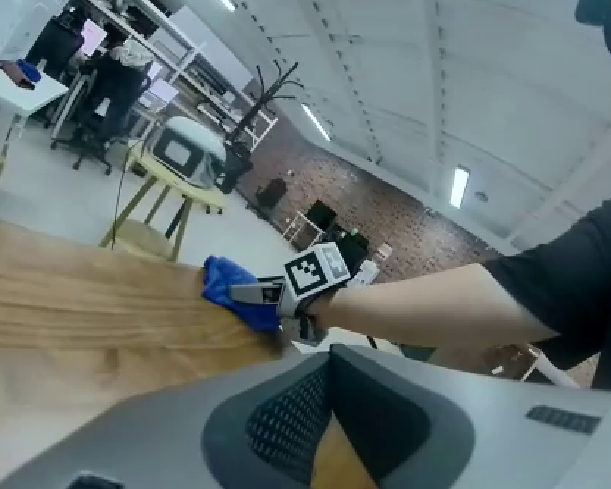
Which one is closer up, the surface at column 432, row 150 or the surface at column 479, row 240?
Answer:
The surface at column 432, row 150.
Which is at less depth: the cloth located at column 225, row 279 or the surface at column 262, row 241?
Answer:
The cloth located at column 225, row 279.
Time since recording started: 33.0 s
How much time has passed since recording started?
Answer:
33.0 s
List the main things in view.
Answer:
Blue cloth, gripper with marker, arm, wooden surface, yellow stool, office chairs, desks, shelves
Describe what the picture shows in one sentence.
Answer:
A person's arm works a hand-held gripper that is pressing a blue cloth on a wooden surface, in a large room with desks, chairs and a brick wall.
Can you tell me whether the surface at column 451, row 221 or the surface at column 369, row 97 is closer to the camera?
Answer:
The surface at column 369, row 97.
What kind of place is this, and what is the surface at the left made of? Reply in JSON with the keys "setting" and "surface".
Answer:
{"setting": "office or workshop", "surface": "wood"}
